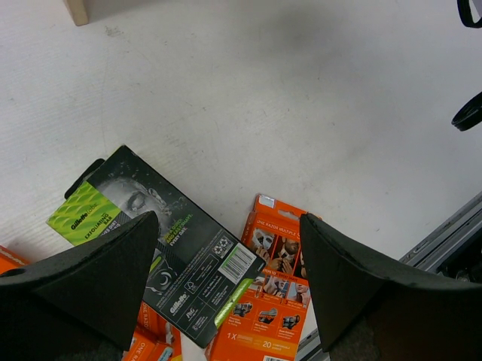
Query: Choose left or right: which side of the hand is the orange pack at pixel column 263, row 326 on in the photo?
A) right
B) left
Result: A
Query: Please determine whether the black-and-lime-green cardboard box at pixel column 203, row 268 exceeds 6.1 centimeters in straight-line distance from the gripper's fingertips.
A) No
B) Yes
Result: B
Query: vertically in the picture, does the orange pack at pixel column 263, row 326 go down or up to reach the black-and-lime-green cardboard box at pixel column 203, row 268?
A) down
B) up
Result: B
